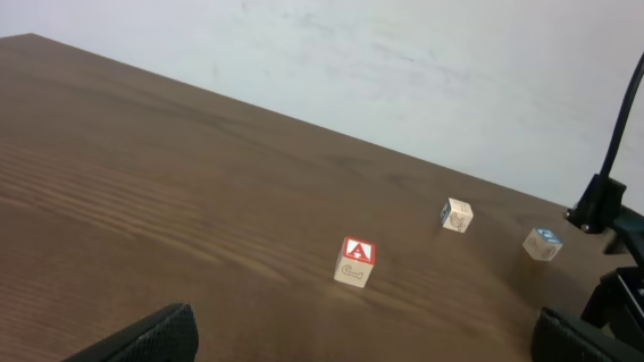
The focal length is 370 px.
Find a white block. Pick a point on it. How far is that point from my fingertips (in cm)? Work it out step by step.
Where the fingertips would meet: at (358, 324), depth: about 9.5 cm
White block: at (542, 244), depth: about 46.4 cm
Ahead = object depth - fingertip depth = 46.4 - 9.5 = 36.9 cm
Right of the fingertips: about 22.8 cm
Down from the fingertips: about 3.0 cm
Total distance = sqrt(ahead^2 + right^2 + down^2) = sqrt(36.9^2 + 22.8^2 + 3.0^2) = 43.5 cm
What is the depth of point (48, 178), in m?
0.332
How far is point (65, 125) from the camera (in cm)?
40.4
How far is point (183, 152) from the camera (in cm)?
43.1
